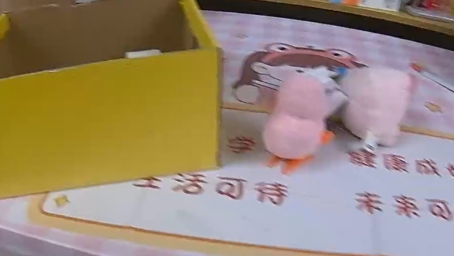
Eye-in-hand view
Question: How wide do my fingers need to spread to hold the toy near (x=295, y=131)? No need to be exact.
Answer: 6 centimetres

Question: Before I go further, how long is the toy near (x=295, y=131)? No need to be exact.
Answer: 9 centimetres

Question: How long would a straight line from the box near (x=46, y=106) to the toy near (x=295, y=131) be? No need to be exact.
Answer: 21 centimetres

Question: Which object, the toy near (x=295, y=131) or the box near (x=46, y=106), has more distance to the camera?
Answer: the toy

